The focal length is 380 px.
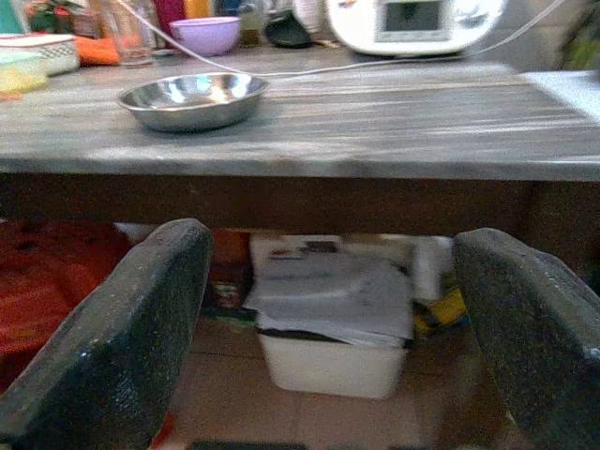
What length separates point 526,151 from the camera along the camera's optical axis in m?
0.293

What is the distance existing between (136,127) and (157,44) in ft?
1.738

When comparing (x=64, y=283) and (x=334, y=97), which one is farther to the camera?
(x=64, y=283)

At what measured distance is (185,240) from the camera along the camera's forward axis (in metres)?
0.084

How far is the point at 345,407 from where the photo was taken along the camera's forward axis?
2.851 ft

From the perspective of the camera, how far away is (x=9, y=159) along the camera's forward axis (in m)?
0.349

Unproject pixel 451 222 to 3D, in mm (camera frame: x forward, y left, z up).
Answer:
(329, -133, -3)

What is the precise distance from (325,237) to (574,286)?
808 mm

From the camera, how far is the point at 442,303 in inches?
34.75

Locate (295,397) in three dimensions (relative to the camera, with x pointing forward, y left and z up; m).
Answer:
(0.893, 0.009, -0.425)

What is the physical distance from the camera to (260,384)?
3.041 ft

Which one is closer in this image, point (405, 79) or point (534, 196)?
point (534, 196)

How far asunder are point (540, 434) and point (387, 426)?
0.880 m

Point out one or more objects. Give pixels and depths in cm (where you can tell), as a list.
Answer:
- steel bowl [195, 99]
- table [393, 132]: 34.3 cm

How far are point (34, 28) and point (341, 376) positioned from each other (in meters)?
1.020

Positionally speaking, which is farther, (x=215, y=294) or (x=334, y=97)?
(x=215, y=294)

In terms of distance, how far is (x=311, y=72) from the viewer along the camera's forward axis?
586 mm

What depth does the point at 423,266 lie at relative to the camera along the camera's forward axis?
0.861m
